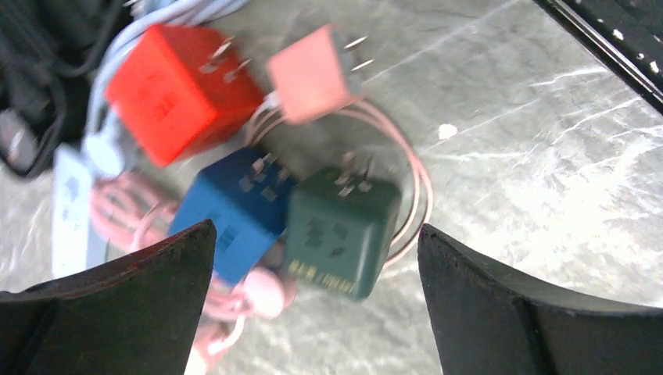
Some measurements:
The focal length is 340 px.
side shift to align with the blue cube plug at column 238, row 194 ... 5 centimeters left
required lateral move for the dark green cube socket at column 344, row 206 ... Right
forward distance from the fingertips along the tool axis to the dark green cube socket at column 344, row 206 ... 2 centimeters
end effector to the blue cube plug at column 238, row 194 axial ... 4 centimeters
